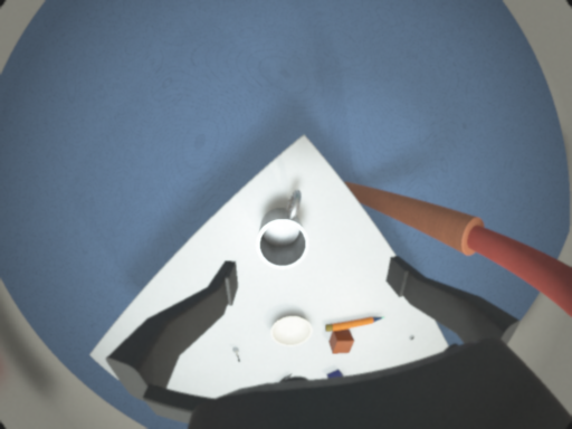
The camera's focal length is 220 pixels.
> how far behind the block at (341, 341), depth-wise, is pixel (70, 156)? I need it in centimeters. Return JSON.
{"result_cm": 73.6}
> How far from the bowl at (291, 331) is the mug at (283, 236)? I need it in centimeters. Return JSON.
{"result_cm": 20.2}
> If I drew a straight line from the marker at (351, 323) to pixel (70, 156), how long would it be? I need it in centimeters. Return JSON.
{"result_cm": 209.6}
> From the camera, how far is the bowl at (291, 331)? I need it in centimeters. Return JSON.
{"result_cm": 39.3}
